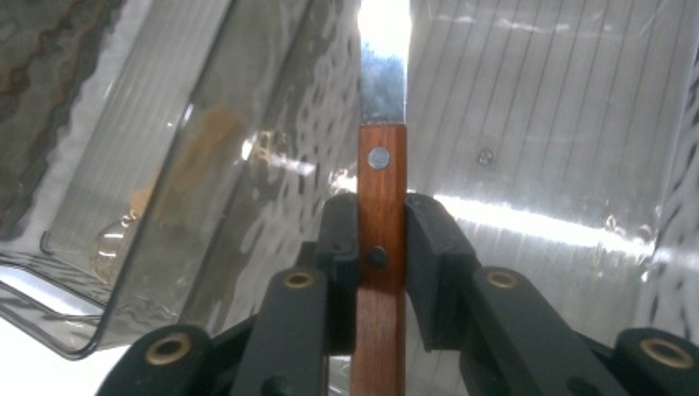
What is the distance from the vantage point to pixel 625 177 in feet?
0.523

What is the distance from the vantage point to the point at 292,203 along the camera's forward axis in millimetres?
165

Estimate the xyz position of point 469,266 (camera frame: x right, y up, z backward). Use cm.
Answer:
(2.3, -1.3, -6.9)

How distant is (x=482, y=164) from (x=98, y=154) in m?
0.247

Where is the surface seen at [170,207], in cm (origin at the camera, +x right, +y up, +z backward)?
(-6.8, -0.3, -13.7)

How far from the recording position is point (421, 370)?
0.161 m

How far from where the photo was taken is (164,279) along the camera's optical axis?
14.3cm

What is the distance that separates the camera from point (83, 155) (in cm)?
24.7

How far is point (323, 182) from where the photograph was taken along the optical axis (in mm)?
189

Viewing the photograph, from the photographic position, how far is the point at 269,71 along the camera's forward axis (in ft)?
0.573

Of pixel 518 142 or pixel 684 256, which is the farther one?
pixel 518 142

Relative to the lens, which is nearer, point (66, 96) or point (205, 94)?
point (205, 94)

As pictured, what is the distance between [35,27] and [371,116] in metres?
0.250

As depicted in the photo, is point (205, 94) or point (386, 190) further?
point (205, 94)

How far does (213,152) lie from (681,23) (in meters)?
0.225

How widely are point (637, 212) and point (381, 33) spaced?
145mm

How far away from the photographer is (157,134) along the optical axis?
23.5 centimetres
